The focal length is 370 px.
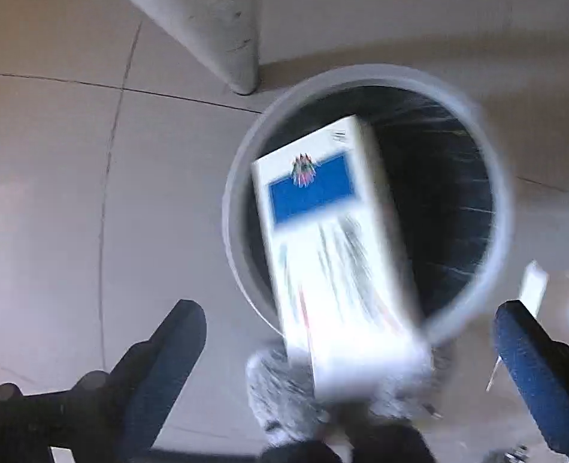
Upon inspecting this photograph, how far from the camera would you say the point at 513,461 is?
2.018ft

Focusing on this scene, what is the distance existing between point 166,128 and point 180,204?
0.11 meters

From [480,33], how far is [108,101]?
1.916 ft

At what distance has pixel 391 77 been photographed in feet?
0.80

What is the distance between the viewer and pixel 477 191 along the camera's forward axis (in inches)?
11.42

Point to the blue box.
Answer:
[339,247]

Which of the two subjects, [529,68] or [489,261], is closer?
[489,261]

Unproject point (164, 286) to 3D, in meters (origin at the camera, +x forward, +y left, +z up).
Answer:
(0.530, 0.184, -0.085)

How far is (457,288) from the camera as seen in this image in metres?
0.30

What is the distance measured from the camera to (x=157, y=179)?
1.615ft

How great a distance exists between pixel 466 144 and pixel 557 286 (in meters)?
0.14

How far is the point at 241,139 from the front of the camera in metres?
0.48

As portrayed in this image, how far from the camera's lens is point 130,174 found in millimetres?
489

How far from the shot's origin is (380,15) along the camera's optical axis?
0.45m

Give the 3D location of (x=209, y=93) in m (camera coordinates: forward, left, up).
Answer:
(0.468, 0.108, 0.185)

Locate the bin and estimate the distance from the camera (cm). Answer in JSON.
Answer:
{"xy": [501, 223], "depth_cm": 26.8}

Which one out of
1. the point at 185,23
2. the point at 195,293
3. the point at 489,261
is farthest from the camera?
the point at 195,293

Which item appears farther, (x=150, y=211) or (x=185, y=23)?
(x=150, y=211)

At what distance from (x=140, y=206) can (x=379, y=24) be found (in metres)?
0.44
